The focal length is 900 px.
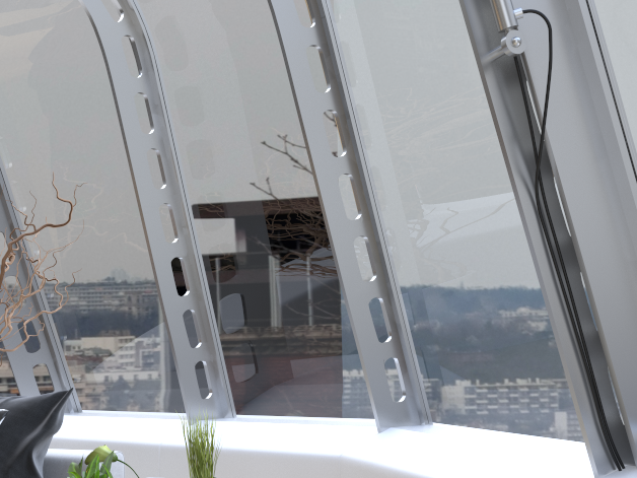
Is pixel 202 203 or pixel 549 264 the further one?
pixel 202 203

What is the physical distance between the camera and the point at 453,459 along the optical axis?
332 centimetres

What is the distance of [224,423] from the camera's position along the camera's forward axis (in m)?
4.78

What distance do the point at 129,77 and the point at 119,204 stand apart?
0.83 metres

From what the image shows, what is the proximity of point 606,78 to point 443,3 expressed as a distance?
872mm

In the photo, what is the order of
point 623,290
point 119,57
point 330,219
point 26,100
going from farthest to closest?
1. point 26,100
2. point 119,57
3. point 330,219
4. point 623,290

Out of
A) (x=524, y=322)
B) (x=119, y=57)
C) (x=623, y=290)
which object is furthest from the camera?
(x=119, y=57)

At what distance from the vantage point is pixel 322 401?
469 cm

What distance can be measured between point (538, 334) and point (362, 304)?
106 centimetres

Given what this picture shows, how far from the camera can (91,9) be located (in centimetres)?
459

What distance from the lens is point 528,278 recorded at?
10.7 feet

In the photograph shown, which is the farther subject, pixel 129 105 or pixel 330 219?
pixel 129 105

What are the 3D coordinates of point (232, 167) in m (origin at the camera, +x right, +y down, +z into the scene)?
(-0.45, -0.37, 4.71)

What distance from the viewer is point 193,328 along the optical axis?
5.12m

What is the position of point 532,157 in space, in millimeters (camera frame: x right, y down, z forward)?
(632, -239, 2676)

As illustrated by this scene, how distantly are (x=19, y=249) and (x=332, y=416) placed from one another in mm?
2471

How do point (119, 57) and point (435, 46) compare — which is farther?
point (119, 57)

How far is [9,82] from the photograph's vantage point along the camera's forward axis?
555 cm

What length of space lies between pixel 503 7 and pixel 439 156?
3.62 ft

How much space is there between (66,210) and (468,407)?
2.88m

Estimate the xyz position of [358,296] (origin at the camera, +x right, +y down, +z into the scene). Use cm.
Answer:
(19, 27, 414)

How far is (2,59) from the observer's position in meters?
5.49

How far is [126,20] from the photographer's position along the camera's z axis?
4.78m
